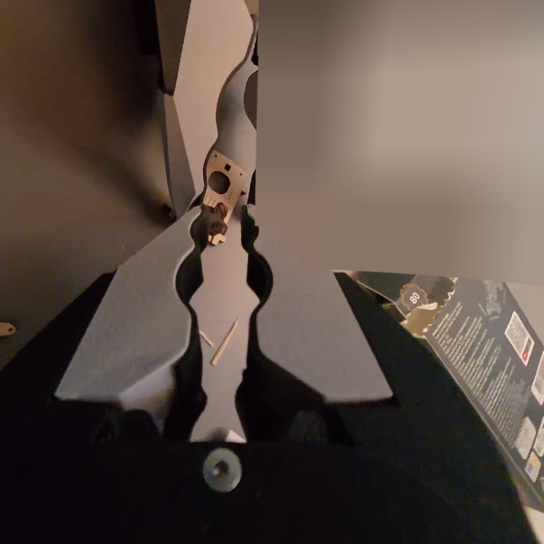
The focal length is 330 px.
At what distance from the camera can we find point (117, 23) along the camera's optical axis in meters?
0.16

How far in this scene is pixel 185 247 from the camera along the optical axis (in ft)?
0.33

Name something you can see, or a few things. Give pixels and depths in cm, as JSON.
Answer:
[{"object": "plate", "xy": [226, 183], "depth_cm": 18.5}]

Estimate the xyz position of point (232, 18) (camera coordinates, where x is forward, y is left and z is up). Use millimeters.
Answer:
(107, 14, 89)

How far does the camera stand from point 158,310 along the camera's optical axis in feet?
0.26

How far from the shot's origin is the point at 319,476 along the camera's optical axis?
0.175 ft

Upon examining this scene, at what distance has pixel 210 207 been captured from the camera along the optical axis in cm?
17.5

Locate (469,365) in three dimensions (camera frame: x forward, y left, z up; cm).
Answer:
(24.0, -12.2, -5.8)

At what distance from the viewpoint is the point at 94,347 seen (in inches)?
2.73

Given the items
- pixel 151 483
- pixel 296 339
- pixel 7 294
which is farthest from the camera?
pixel 7 294

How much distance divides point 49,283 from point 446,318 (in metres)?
0.23

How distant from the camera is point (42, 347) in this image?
0.07 m

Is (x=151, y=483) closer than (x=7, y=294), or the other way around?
(x=151, y=483)

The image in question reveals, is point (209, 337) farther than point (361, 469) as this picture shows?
Yes

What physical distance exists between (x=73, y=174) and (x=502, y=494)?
0.17m

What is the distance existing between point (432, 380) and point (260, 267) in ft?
0.16

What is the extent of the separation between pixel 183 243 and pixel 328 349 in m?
0.05

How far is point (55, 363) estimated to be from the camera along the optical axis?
65 mm
